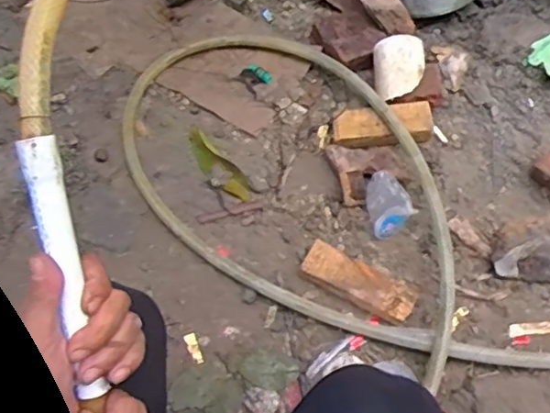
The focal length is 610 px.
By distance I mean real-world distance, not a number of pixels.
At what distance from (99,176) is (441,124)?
57.9cm

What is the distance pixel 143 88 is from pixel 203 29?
0.580 ft

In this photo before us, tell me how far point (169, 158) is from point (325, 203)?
27.4cm

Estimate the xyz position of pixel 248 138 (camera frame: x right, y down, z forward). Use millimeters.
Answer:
(-45, -117, 1041)

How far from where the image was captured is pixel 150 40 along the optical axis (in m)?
1.129

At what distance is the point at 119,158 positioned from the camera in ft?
3.356

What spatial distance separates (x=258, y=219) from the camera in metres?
0.962

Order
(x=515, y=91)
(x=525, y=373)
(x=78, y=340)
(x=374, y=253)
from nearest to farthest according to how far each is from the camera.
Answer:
(x=78, y=340) → (x=525, y=373) → (x=374, y=253) → (x=515, y=91)

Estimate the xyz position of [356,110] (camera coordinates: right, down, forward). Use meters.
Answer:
(0.136, -0.160, 1.017)

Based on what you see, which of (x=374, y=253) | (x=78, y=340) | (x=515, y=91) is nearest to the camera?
(x=78, y=340)

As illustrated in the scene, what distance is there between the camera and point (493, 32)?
41.90 inches

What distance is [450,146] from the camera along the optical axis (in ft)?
3.300

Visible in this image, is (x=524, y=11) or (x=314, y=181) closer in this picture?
(x=314, y=181)

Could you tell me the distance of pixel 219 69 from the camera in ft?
3.629

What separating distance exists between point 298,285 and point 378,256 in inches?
5.17

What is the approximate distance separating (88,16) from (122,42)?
95mm

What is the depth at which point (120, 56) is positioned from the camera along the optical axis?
1119 millimetres

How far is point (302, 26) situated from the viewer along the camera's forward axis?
1.178m

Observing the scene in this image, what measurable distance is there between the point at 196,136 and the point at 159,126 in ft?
0.243

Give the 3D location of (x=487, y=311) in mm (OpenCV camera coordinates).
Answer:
(310, 153, 885)

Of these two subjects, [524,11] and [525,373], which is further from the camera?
[524,11]

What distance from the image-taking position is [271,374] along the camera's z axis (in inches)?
33.44
